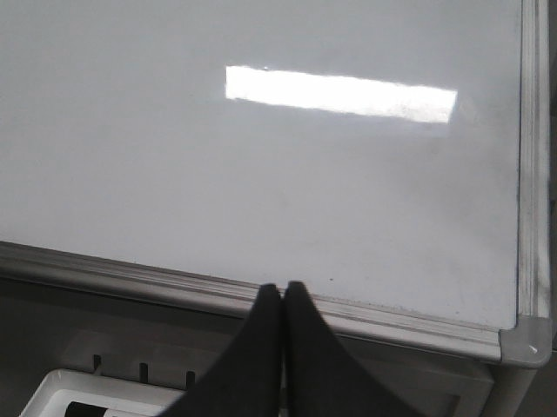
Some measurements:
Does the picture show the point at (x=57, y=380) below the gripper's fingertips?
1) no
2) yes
2

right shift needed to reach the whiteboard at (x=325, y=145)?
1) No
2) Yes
2

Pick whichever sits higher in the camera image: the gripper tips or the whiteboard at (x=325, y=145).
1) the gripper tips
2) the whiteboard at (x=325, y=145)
2

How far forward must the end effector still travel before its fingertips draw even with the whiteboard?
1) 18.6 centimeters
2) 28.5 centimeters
1

